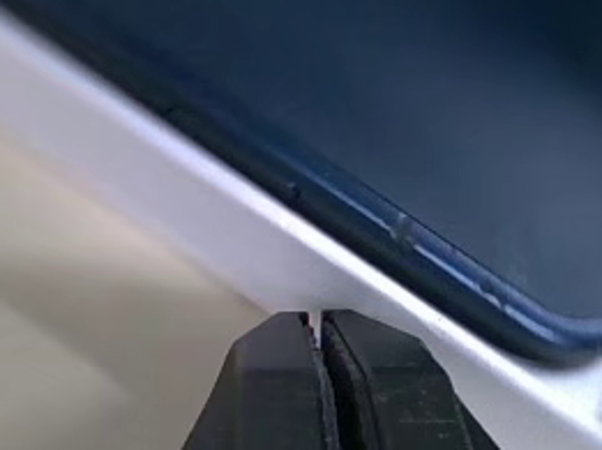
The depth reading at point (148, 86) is 9.2 cm.
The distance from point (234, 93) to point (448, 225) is 2.7 cm.
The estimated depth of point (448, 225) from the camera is 9.8 cm.
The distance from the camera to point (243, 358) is 7.8 cm.
